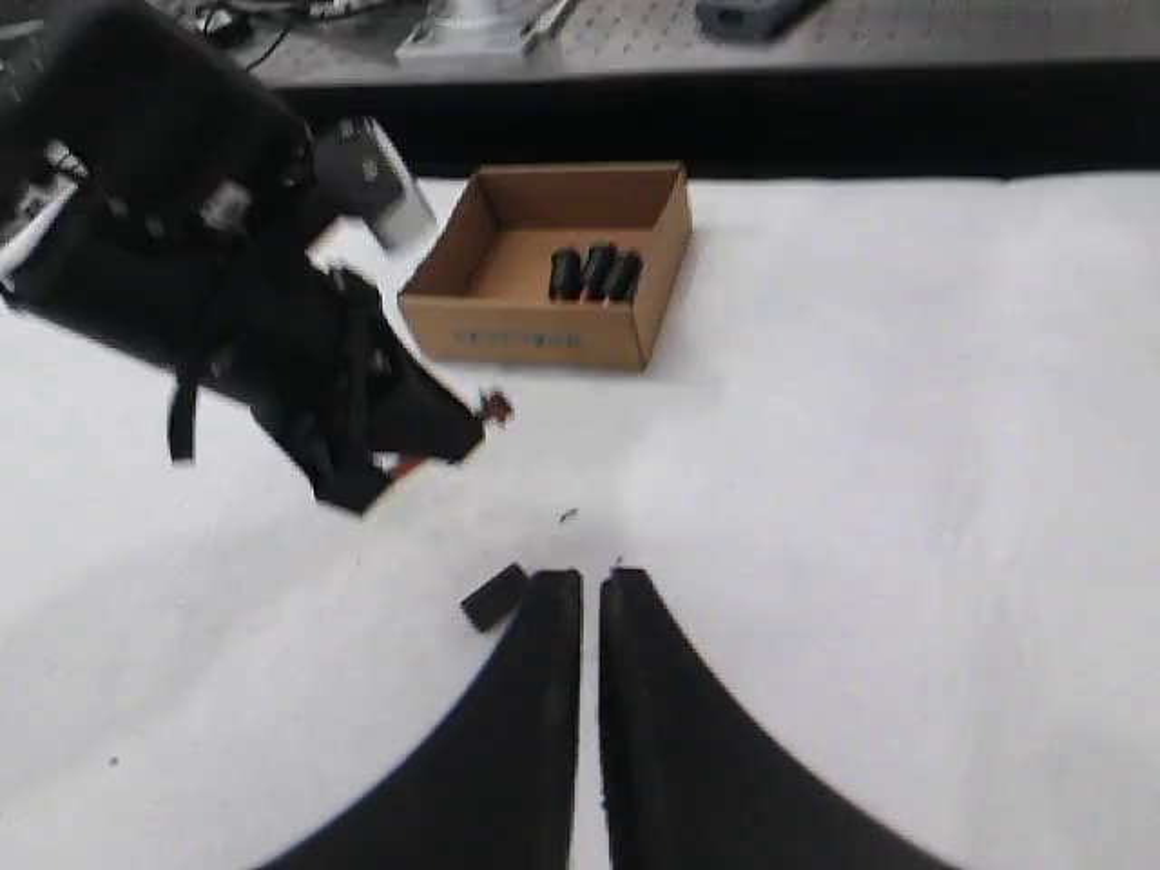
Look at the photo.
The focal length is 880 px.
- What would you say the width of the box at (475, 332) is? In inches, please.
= 6.5
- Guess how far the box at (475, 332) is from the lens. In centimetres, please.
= 52.3
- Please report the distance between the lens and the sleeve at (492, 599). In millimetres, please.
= 414
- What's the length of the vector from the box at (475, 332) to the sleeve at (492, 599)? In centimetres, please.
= 17.3
